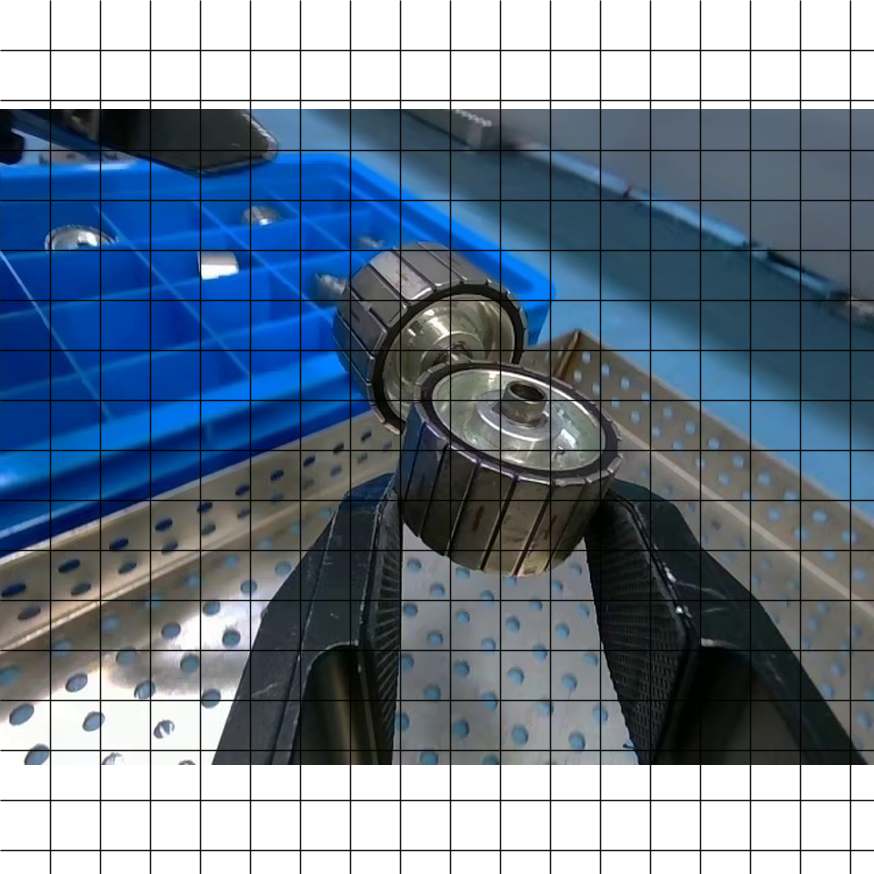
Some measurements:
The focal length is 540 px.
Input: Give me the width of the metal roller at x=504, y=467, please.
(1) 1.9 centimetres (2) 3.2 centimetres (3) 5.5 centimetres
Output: 2
